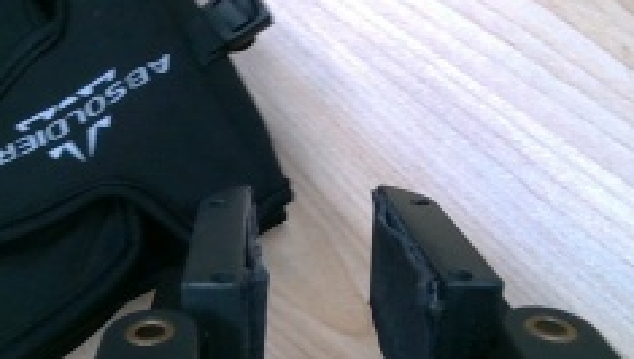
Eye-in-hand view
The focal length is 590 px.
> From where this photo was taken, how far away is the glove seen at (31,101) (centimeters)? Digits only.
13.4
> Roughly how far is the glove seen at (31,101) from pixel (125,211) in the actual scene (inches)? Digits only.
1.4
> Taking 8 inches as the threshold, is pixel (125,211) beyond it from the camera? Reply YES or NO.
NO
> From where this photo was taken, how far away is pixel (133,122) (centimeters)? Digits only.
13.6
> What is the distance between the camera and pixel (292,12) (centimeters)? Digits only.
17.4
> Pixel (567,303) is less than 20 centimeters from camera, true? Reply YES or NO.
YES
